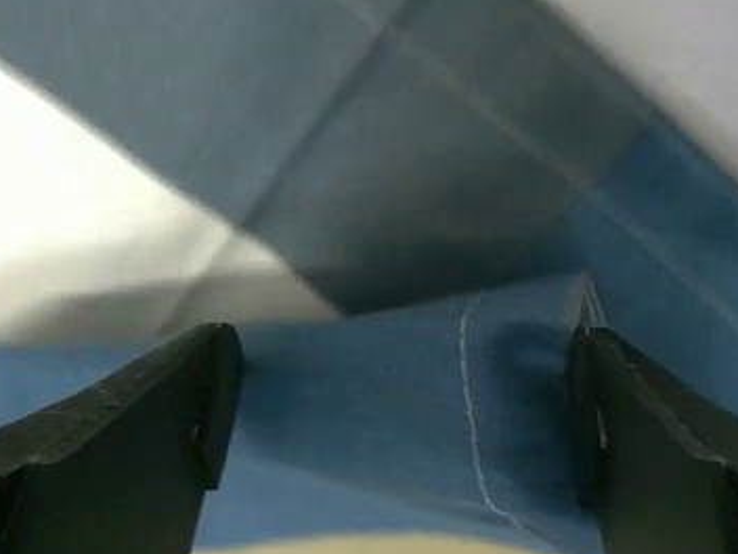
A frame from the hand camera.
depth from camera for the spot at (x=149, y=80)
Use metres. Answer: Roughly 0.171 m from the viewpoint.
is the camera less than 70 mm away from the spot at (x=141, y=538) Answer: No.
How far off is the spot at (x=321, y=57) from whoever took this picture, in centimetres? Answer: That's 16.3 cm.
